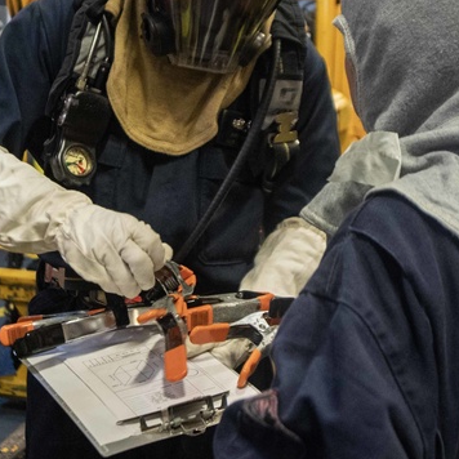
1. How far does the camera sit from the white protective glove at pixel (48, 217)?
about 104.3 centimetres
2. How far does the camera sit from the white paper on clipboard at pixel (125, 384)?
about 92.5 centimetres
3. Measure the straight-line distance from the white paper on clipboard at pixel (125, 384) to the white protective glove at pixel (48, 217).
about 21.7 centimetres
